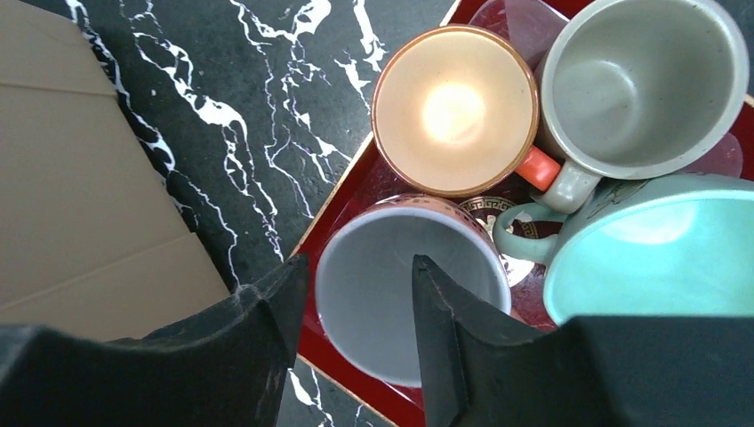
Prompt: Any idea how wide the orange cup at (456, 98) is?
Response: Looks like 0.063 m.

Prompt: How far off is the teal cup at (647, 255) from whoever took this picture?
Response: The depth is 0.188 m.

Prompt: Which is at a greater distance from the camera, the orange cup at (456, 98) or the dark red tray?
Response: My answer is the dark red tray.

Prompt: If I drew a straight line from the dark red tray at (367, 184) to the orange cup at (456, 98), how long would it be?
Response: Somewhere around 0.079 m.

